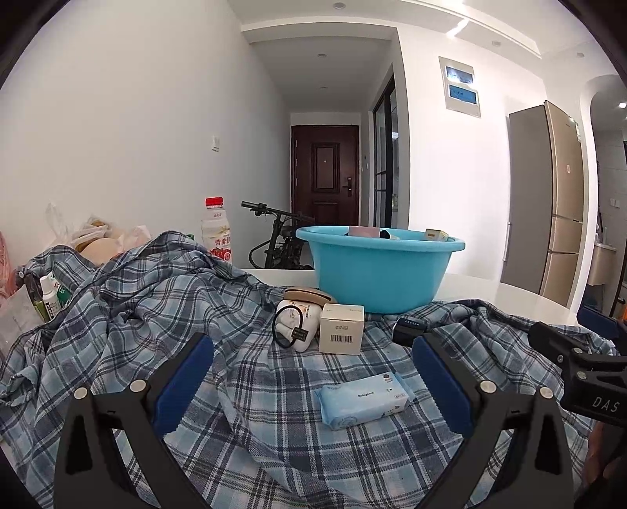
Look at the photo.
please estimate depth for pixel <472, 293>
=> Around 44.7 cm.
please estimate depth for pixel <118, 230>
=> Around 54.6 cm.
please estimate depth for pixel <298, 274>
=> Around 59.2 cm.
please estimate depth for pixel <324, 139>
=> Around 385.1 cm.
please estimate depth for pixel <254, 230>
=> Around 221.5 cm.
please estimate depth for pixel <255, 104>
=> Around 187.6 cm.
